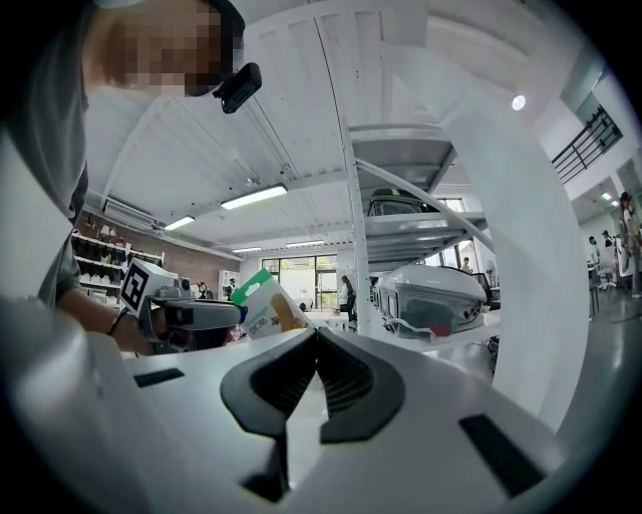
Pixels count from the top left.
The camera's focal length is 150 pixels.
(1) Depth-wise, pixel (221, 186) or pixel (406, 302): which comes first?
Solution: The closer one is pixel (406, 302).
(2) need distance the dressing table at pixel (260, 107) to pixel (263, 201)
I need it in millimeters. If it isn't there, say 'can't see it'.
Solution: can't see it
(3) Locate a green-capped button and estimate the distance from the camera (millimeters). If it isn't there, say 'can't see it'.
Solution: can't see it
